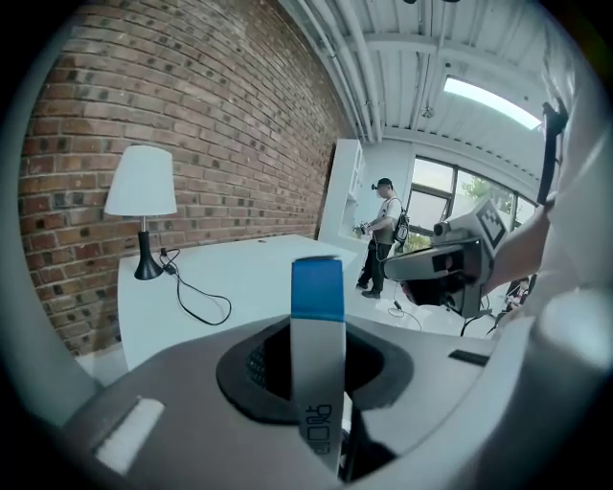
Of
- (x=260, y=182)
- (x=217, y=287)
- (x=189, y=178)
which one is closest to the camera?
(x=217, y=287)

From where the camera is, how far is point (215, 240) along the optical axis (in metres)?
0.702

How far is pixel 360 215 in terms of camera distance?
275.0cm

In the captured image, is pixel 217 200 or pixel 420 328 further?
pixel 420 328

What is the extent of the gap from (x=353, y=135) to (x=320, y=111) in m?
1.458

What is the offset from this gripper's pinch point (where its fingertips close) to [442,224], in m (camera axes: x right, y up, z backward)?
(0.202, 0.083, -0.069)

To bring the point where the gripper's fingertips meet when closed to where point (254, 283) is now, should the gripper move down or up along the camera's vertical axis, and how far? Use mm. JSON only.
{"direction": "down", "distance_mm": 79}

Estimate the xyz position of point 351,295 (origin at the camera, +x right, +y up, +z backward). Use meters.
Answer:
(0.547, -0.680, -1.794)

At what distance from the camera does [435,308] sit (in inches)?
64.68

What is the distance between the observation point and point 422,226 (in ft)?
7.962

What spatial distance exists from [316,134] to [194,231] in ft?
4.471

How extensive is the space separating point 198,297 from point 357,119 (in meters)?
2.732

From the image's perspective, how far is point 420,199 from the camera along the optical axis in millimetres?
2372

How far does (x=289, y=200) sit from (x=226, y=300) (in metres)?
1.006

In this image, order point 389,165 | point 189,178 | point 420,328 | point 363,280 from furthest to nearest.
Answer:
point 389,165 → point 363,280 → point 420,328 → point 189,178

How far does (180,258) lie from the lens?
462 millimetres

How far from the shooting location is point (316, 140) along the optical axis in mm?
1275

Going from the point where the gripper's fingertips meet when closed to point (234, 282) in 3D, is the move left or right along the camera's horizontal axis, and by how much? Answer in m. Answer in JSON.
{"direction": "left", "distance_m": 0.246}

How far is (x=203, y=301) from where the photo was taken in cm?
30.5

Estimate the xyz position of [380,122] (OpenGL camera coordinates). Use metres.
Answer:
(1.225, 2.082, -1.902)

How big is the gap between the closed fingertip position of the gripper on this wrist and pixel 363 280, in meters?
2.133

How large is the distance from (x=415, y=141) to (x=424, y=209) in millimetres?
1318

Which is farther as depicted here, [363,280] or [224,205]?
[363,280]

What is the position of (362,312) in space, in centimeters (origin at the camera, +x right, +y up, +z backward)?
(59.5, -77.4, -147.6)

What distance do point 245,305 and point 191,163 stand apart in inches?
24.91

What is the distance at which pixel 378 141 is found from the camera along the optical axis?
229.0cm

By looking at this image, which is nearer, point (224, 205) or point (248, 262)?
point (248, 262)
